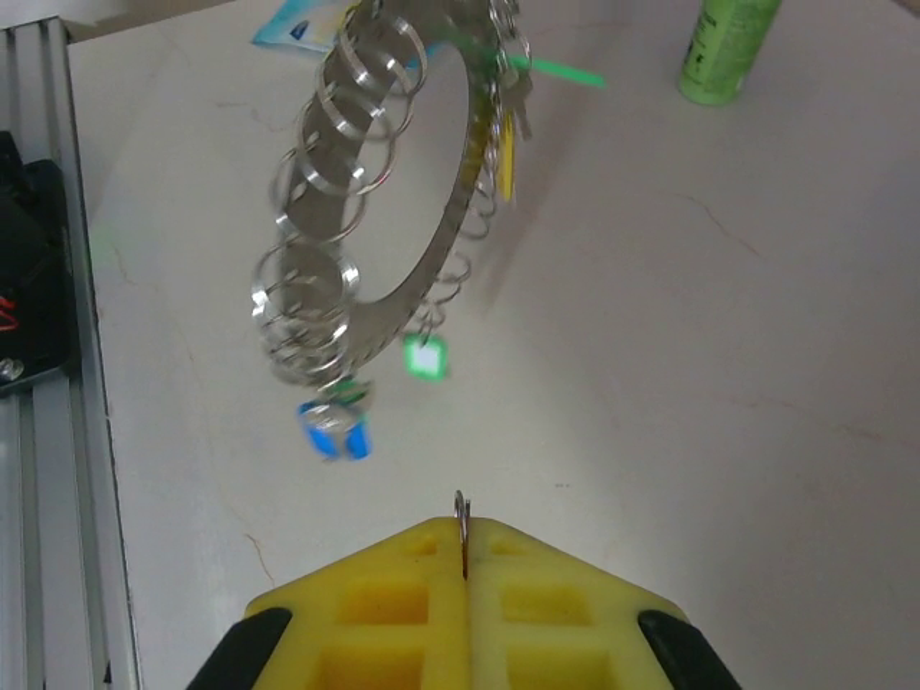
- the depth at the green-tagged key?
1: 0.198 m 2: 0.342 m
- 2
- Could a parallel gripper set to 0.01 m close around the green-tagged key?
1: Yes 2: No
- 2
